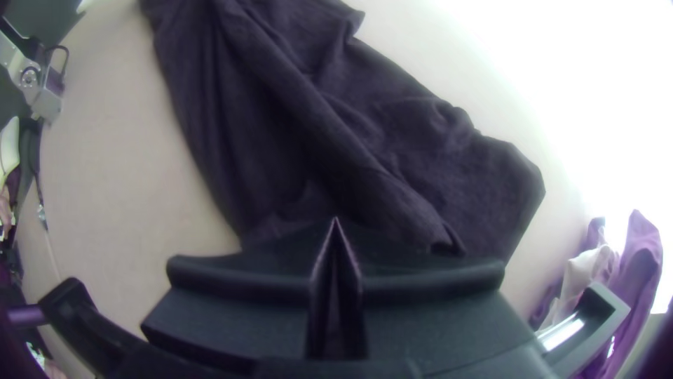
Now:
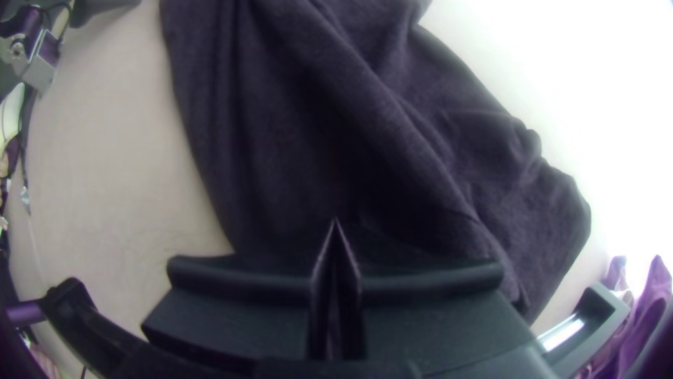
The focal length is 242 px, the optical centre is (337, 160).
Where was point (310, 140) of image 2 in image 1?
[271, 134]
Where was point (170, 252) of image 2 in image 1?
[176, 231]
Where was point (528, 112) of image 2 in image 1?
[464, 94]
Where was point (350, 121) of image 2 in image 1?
[295, 117]
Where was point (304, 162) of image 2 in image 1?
[268, 149]
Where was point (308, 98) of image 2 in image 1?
[268, 106]
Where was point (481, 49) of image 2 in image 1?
[414, 48]
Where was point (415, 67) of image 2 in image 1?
[350, 73]
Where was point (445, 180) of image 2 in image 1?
[360, 148]
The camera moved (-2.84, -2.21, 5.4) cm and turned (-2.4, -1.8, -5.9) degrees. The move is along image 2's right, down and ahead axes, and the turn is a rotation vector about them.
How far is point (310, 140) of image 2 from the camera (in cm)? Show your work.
In image 1: (271, 134)
Lens distortion: small
Without the rotation = (271, 134) rotated by (2.4, 1.8, 5.9) degrees = (282, 118)
Disparity in x = 282 - 310 = -28 px
Pixels from centre = 282 - 337 = -55 px
Depth = (focal length * move right - pixels from centre * move ahead) / disparity = (242 * (-2.84) - (-55) * 5.4) / (-28) = (-687.28 - (-297)) / (-28) = -390.28 / (-28) = 13.9 cm
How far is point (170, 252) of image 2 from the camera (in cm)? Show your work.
In image 1: (176, 231)
Lens distortion: too large to triangulate
Depth by eye ≈ 12.7 cm
